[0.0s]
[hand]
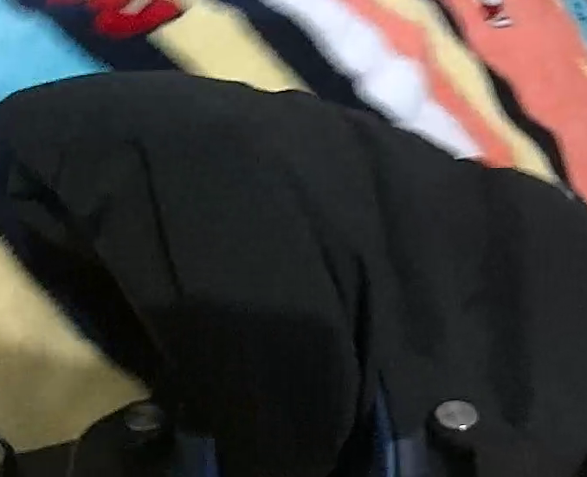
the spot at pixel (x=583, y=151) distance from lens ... 48 centimetres
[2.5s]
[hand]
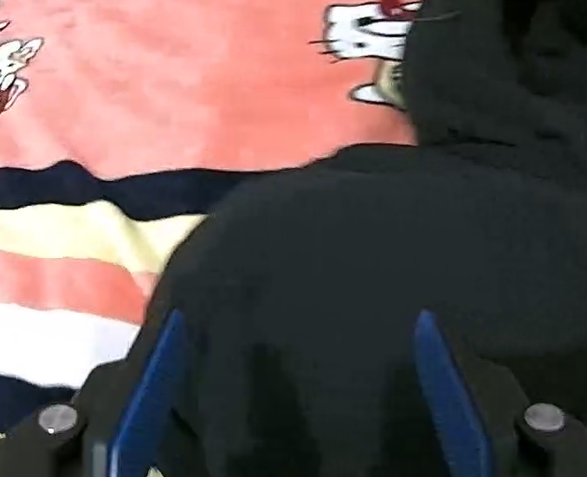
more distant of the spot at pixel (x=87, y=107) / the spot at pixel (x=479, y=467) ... The spot at pixel (x=87, y=107)
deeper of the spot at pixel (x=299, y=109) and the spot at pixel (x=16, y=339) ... The spot at pixel (x=299, y=109)
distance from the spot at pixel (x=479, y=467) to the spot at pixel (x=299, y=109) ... 37 centimetres
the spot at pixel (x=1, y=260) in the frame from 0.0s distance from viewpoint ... 15 centimetres
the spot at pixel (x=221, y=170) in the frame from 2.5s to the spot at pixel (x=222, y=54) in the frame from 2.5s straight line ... 17 centimetres
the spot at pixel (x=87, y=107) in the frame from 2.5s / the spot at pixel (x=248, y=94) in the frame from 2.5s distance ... 14 centimetres
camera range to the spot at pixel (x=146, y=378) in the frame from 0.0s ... 17 centimetres
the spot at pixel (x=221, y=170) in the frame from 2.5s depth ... 36 centimetres
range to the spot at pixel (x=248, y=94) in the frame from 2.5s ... 42 centimetres
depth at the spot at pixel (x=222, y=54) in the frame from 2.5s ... 47 centimetres
